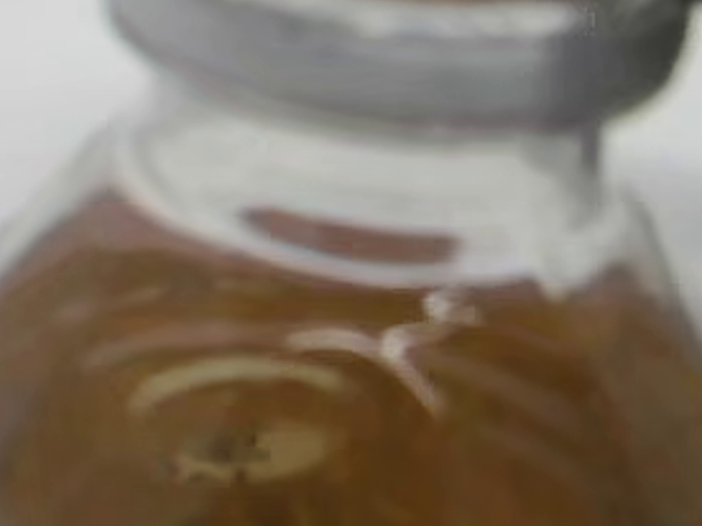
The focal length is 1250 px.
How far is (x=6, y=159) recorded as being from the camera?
411 millimetres

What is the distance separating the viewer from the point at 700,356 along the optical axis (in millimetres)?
351

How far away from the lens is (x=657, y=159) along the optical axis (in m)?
0.443

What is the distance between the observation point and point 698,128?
46.5 centimetres

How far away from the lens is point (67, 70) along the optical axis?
0.473m
